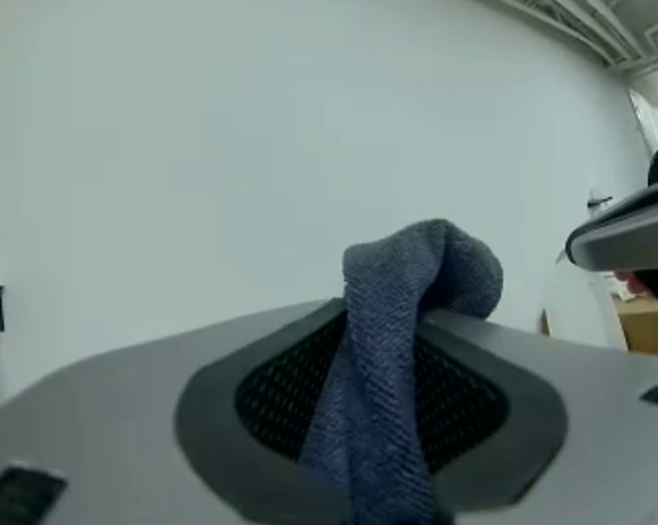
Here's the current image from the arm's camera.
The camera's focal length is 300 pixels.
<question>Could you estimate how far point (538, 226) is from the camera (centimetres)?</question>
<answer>133.1 cm</answer>
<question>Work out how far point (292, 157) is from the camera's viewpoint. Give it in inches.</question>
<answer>33.2 in</answer>
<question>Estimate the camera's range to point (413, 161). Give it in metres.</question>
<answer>1.019 m</answer>
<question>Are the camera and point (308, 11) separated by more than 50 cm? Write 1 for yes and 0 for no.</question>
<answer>1</answer>
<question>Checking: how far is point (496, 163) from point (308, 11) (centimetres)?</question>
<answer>105.4 cm</answer>
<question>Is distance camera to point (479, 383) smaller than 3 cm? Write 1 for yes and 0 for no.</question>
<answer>0</answer>
